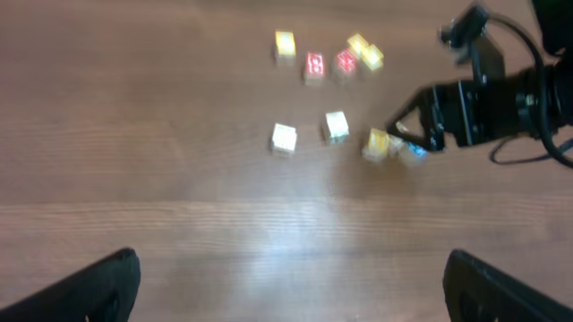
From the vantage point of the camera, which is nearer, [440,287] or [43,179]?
[43,179]

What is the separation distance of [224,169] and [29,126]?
0.863ft

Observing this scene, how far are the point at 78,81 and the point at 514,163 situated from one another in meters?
0.702

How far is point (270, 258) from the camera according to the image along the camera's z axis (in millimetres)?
383

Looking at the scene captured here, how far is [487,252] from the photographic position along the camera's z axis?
434mm

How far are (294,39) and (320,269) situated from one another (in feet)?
1.216

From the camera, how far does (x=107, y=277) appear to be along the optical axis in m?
0.079

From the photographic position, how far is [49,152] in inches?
14.88

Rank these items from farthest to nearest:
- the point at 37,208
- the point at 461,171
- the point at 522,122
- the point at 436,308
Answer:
1. the point at 461,171
2. the point at 436,308
3. the point at 37,208
4. the point at 522,122

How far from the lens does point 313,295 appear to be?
1.238 ft

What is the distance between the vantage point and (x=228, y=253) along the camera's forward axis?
0.376 metres

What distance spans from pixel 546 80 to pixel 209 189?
370 millimetres

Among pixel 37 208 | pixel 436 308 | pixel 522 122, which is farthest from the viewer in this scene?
pixel 436 308

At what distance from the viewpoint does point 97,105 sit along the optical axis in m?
0.407

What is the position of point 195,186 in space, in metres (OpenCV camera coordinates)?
(-0.125, 0.034, 0.395)

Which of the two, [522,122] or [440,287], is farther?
[440,287]

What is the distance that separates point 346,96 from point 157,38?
31.6 centimetres

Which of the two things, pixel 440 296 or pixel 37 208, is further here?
pixel 440 296

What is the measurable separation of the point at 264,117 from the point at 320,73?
0.384ft

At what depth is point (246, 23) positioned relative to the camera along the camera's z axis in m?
0.490

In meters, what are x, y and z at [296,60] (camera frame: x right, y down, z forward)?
(0.015, -0.169, 0.484)

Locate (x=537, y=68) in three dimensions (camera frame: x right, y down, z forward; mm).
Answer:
(204, -76, 235)

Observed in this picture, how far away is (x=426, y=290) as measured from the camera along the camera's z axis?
0.402m
